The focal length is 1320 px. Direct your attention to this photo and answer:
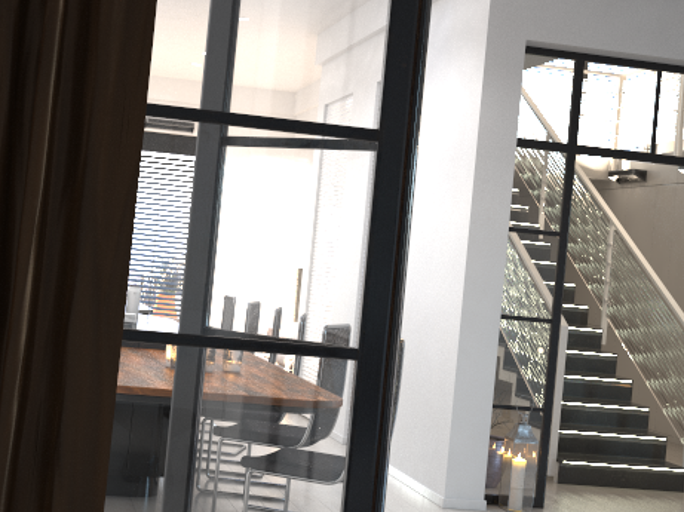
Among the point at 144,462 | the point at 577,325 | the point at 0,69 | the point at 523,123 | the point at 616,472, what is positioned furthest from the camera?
the point at 577,325

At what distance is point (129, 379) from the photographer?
2960 millimetres

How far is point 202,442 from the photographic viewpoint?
3002 millimetres

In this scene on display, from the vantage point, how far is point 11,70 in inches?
101

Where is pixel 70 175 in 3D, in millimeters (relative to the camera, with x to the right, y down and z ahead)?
(-542, -160, 2591)

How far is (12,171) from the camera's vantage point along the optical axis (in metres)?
2.60

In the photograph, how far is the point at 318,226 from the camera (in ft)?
10.0

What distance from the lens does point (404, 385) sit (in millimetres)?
8467

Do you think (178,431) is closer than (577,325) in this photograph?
Yes

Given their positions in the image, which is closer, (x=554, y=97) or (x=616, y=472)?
(x=554, y=97)

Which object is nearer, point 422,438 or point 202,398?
point 202,398

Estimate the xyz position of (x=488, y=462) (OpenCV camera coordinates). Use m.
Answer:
(0.85, 1.21, 7.81)

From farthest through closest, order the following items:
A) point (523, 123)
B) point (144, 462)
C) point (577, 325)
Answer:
point (577, 325) → point (523, 123) → point (144, 462)

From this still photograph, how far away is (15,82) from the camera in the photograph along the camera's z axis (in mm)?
2595

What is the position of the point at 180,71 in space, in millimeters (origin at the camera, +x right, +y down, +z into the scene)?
(-369, -420, 2977)

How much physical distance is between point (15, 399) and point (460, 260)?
17.4ft

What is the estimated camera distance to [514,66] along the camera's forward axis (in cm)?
761

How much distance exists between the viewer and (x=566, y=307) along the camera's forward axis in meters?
10.8

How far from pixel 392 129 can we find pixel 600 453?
6.68m

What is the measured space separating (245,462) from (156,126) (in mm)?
796

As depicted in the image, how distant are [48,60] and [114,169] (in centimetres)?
25

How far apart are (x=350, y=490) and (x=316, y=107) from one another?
89 cm

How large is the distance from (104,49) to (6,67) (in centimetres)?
20
